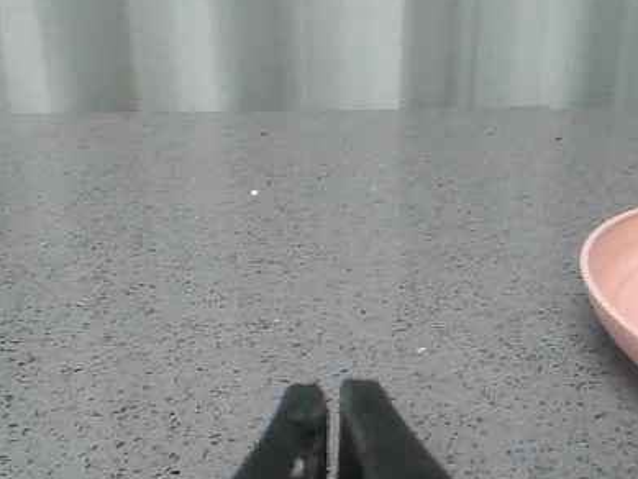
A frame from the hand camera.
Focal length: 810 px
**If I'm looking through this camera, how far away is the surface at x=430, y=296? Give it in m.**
about 0.357 metres

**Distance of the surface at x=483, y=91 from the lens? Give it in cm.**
about 68.7 centimetres

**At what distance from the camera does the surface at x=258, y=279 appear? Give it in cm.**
about 37.3 centimetres

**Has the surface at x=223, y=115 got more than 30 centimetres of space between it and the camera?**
yes

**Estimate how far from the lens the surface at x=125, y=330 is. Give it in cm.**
about 32.9 centimetres

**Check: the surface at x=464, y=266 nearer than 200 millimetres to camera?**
no

